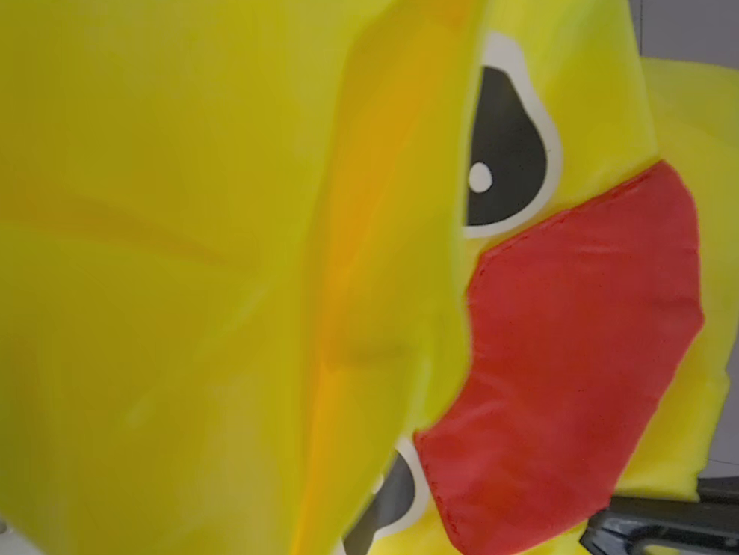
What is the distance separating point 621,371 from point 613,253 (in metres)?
0.036

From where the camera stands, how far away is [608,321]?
0.615ft

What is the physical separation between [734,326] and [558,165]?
8.3cm

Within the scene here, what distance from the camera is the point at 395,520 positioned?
0.562 ft

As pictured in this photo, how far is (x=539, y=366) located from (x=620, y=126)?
0.073m

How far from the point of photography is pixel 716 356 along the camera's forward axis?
0.653 feet

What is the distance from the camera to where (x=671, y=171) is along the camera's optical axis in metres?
0.191

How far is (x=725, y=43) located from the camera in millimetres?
657

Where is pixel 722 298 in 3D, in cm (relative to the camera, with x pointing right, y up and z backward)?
(11.3, -0.9, -20.6)

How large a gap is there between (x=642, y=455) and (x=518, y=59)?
0.128m

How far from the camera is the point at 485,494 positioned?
0.179m

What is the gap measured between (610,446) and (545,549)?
0.044m

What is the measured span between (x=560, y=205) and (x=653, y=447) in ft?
0.271

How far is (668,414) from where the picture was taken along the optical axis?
193 mm

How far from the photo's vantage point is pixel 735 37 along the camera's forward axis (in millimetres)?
654

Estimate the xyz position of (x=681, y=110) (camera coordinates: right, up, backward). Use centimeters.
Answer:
(10.0, 5.1, -21.2)

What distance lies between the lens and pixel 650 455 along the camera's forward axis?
193 mm

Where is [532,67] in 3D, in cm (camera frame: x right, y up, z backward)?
(4.4, 5.6, -17.3)
